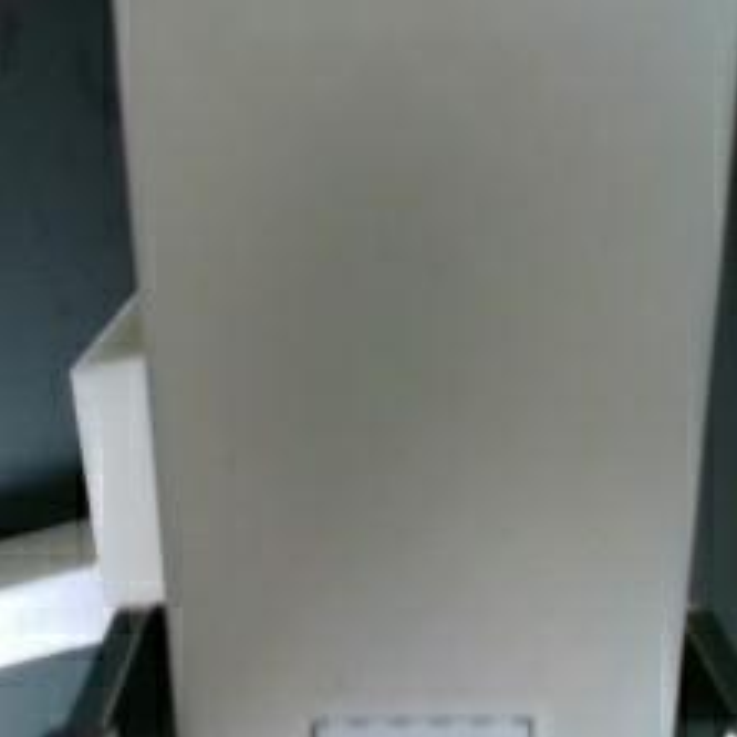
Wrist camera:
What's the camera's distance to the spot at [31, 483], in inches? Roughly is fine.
The depth is 10 inches.
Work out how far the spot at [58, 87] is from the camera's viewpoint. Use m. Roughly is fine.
Around 0.22 metres.
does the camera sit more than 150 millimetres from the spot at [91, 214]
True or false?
true
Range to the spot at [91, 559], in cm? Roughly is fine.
It's about 23 centimetres away.
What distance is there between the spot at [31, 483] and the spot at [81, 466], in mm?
Straight line: 23 millimetres.
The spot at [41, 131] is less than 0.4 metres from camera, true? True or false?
true
